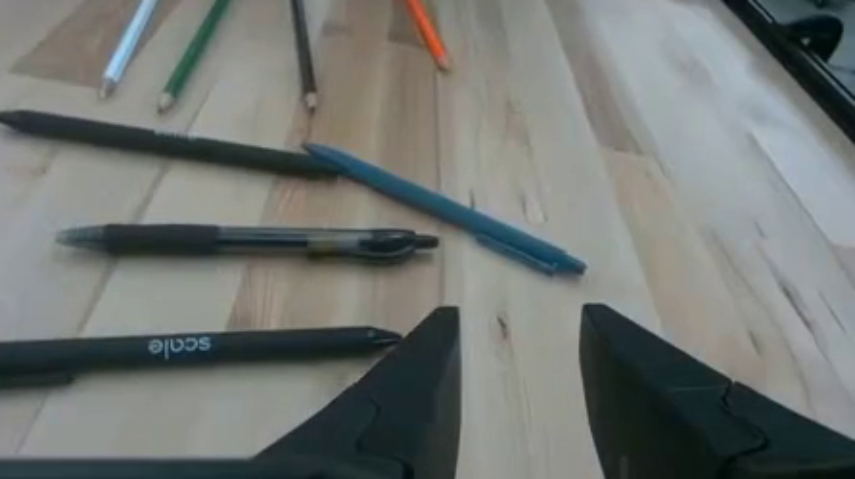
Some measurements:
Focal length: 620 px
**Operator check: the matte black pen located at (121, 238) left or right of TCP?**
left

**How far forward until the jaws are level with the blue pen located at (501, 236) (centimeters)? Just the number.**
16.5

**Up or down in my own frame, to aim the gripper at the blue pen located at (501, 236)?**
down

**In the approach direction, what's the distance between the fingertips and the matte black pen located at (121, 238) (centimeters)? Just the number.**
11.2

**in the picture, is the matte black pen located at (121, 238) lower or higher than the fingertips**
higher

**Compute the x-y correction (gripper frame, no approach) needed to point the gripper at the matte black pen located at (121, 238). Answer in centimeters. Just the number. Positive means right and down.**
-13.5, 3.0

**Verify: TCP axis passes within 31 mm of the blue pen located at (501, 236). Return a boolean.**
false

